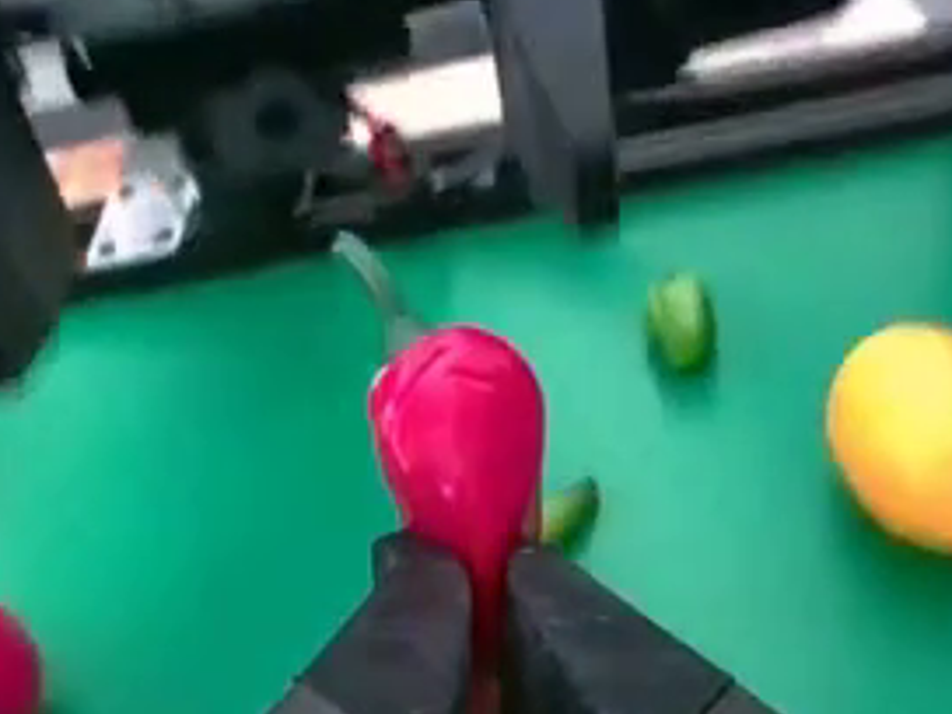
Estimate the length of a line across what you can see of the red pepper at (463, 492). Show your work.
Actual size ≈ 1.3 cm
Edges: (402, 505), (539, 478)
Apparent size = √((539 - 402)² + (505 - 478)²) = 140 px
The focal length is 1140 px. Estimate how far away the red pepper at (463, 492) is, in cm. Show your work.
Distance = focal length · actual size / apparent size = 1140 · 1.3 / 140 = 10.6 cm
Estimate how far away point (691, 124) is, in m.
0.557
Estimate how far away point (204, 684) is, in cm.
37.7
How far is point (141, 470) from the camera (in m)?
0.466
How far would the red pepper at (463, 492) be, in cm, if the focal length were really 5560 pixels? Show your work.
Distance = focal length · actual size / apparent size = 5560 · 1.3 / 140 = 51.6 cm
